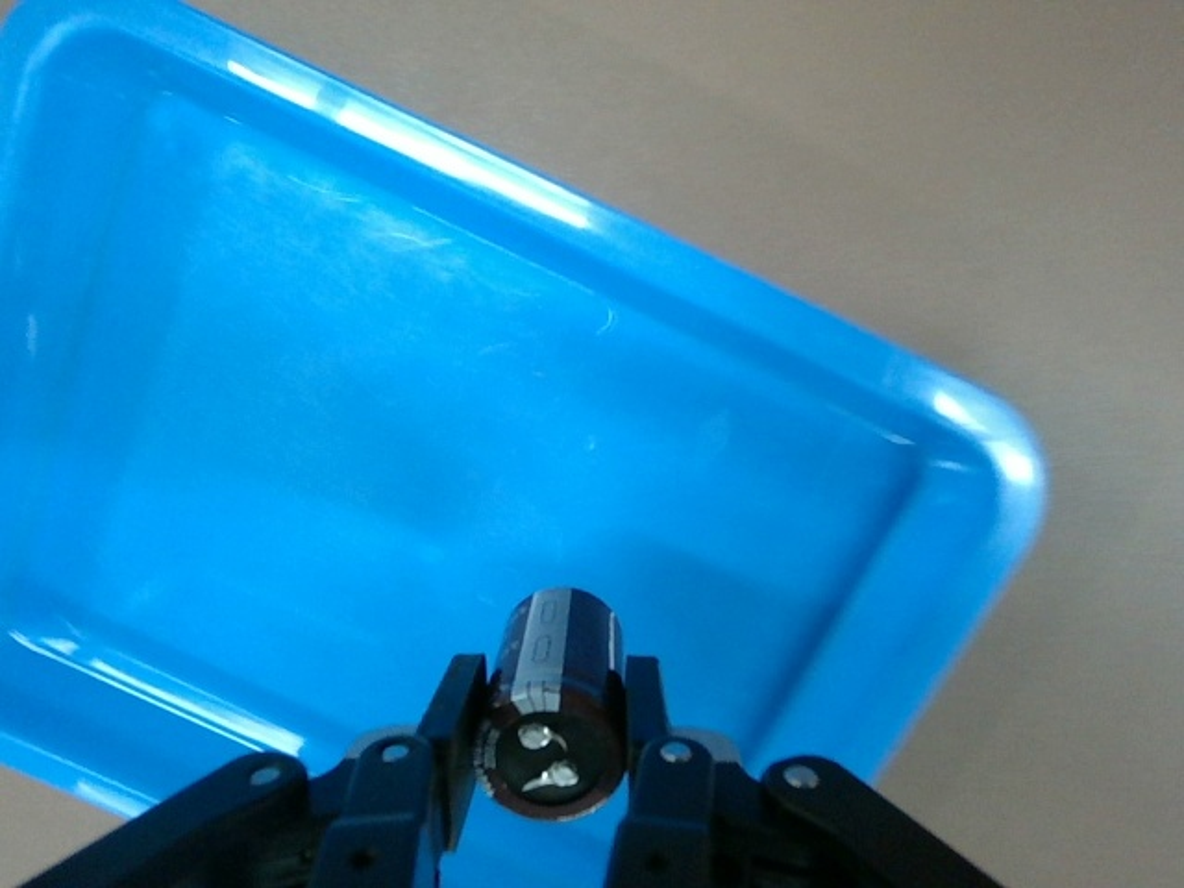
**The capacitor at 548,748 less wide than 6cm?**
yes

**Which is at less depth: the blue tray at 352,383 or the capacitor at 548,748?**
The capacitor is nearer.

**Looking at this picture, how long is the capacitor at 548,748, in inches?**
Roughly 1.9in.

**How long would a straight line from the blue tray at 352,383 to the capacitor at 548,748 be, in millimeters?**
Roughly 155mm in a straight line.

